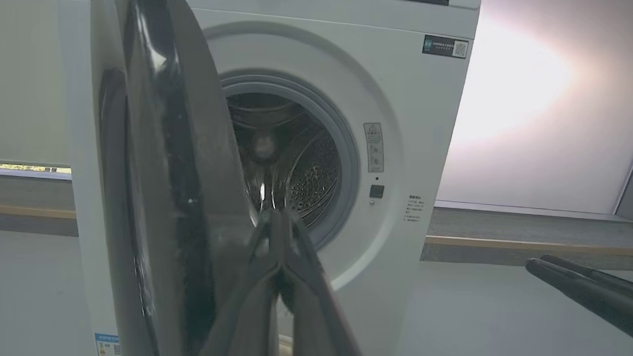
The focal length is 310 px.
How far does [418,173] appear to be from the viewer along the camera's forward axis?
520 millimetres

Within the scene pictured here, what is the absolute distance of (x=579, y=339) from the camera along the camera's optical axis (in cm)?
97.6

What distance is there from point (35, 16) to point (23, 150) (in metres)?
0.617

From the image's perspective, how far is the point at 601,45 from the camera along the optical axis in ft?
4.974

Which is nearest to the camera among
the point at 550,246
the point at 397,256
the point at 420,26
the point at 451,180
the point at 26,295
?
the point at 420,26

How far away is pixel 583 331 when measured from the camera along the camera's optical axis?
101.8 centimetres

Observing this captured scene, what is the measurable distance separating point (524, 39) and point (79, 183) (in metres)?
1.784

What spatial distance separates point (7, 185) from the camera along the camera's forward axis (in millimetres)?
1272

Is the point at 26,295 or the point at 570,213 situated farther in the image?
the point at 570,213

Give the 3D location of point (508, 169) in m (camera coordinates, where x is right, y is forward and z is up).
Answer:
(0.985, 1.679, 0.042)

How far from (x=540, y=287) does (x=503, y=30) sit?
1103mm

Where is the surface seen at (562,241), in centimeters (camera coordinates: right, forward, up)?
(107.0, 142.1, -27.8)

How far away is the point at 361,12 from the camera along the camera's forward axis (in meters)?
0.438

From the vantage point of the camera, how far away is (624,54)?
1537 mm

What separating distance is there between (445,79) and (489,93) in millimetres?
1256

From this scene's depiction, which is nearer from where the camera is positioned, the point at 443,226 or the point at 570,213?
the point at 443,226

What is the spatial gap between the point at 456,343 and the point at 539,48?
1.373 meters

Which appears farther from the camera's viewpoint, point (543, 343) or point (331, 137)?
point (543, 343)

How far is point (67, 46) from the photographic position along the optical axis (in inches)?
15.57

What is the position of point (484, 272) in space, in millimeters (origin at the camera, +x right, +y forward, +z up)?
(677, 1308, -384)

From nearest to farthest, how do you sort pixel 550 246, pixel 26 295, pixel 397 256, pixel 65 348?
pixel 397 256, pixel 65 348, pixel 26 295, pixel 550 246

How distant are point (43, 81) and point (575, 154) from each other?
8.547 feet

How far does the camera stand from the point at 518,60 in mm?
1504
